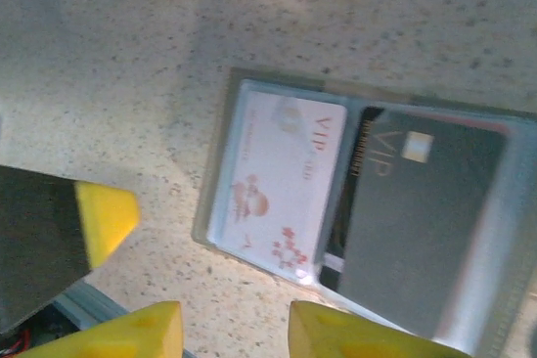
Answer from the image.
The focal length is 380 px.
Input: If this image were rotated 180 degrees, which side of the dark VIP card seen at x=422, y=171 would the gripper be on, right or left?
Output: right
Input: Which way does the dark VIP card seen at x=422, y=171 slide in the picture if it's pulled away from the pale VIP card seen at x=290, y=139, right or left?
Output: right
